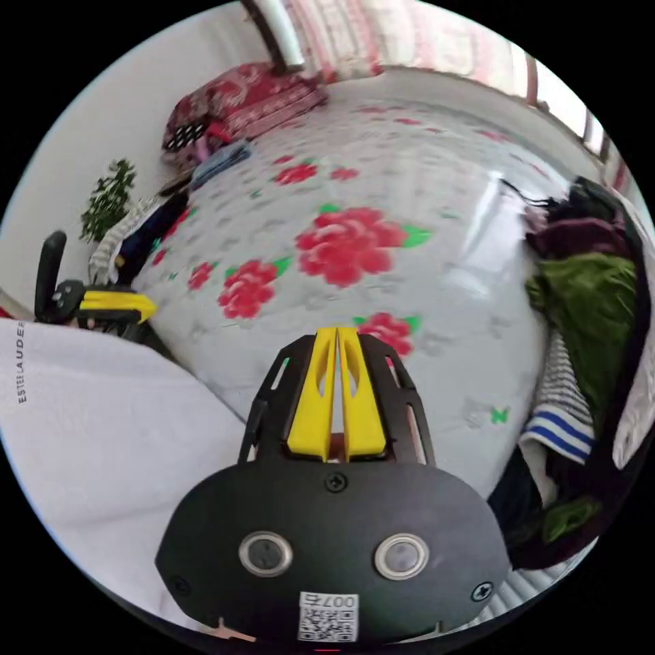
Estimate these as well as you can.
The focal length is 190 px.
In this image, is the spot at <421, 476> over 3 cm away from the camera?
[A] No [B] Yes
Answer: [B] Yes
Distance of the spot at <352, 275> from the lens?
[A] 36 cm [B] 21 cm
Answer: [A] 36 cm
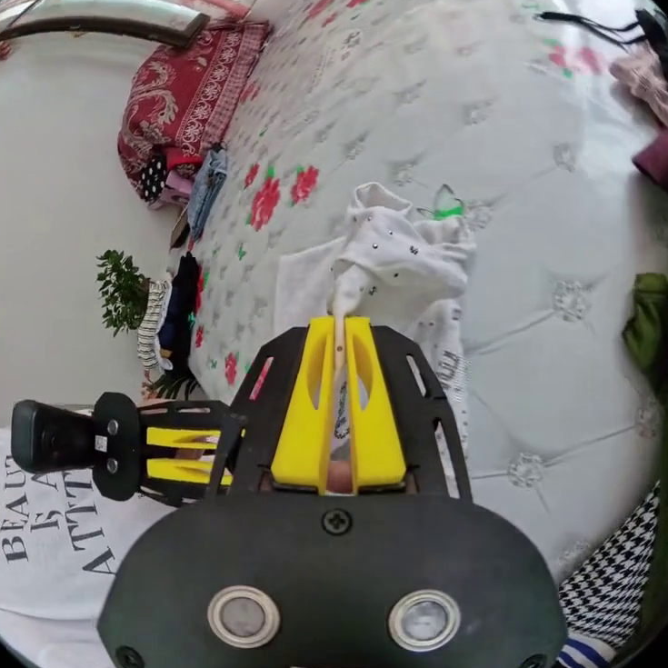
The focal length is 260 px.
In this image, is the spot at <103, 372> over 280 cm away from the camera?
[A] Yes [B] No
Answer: [B] No
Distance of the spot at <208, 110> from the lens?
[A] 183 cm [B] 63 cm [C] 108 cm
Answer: [C] 108 cm
